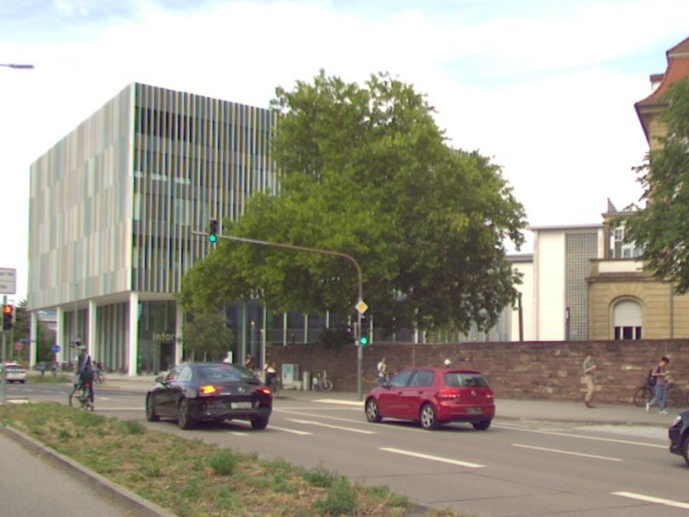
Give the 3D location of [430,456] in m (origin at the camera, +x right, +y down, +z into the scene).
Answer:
(1.45, 3.21, 13.93)

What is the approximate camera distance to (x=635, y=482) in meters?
10.7

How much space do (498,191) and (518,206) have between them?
1626 millimetres

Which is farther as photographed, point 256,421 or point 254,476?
point 256,421

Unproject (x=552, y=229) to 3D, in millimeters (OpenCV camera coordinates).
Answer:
(17800, -2473, 71079)

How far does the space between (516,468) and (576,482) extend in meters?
1.68

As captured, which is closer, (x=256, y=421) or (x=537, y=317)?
(x=256, y=421)

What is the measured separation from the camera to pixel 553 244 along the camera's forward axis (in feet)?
235

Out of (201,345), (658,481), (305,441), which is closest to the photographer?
(658,481)

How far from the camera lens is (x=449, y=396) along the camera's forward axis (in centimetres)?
1884

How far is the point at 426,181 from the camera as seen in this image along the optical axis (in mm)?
40724

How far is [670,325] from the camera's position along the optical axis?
43.1 metres

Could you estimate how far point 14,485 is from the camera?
10.1 meters

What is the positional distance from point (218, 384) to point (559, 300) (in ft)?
188

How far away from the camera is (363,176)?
136 feet

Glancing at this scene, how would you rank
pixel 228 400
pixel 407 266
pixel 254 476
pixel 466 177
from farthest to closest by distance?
pixel 407 266 > pixel 466 177 > pixel 228 400 > pixel 254 476

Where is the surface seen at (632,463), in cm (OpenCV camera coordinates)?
(479, 329, 1339)

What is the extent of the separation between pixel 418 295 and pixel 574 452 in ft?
110

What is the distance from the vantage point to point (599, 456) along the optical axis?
576 inches

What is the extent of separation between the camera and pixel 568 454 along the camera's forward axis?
48.3ft

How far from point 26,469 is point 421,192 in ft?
104

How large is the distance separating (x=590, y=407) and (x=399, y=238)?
1430 centimetres

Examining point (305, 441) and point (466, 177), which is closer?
point (305, 441)
